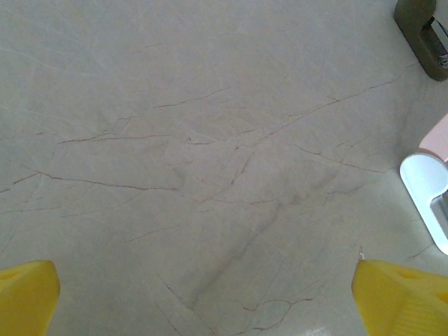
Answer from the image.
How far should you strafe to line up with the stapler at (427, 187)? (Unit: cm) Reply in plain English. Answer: The left/right displacement of the stapler at (427, 187) relative to the tool tip is 12.5 centimeters right.
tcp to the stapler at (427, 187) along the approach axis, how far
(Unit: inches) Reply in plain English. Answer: The forward distance from the fingertips along the gripper's axis to the stapler at (427, 187) is 2.9 inches.
